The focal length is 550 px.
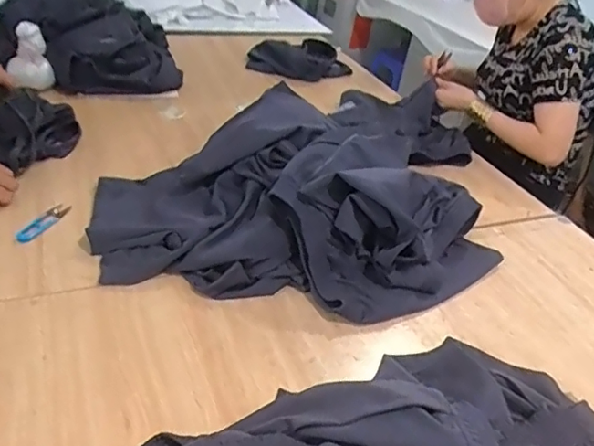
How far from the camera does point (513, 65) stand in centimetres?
125.5

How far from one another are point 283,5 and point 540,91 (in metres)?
1.18

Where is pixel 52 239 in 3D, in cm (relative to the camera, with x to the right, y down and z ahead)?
(-40.1, 2.8, 88.7)

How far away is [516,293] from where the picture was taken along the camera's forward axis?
3.027 ft

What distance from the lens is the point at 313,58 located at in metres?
1.62

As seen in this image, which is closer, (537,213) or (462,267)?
(462,267)

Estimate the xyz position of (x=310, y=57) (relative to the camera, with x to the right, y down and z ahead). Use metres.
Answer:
(0.041, -0.493, 1.623)

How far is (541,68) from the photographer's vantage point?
1.20 meters

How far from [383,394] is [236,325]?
1.066ft

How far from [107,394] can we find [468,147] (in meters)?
0.96

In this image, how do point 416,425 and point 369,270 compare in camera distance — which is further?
point 369,270

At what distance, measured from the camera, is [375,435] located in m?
0.48

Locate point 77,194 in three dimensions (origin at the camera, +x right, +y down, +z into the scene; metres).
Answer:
(-0.412, -0.054, 1.016)

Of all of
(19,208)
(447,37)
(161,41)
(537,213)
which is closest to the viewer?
(19,208)

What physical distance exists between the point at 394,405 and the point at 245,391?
0.832 feet

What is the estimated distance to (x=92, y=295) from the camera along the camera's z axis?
0.79 m

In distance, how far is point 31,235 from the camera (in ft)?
2.84

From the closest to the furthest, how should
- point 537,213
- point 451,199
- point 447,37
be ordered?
1. point 451,199
2. point 537,213
3. point 447,37

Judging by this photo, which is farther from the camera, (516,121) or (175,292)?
(516,121)

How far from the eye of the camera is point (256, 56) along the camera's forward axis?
156.5 centimetres

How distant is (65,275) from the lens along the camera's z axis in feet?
2.74

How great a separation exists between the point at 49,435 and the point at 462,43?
1.96m

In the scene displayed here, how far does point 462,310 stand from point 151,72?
35.65 inches
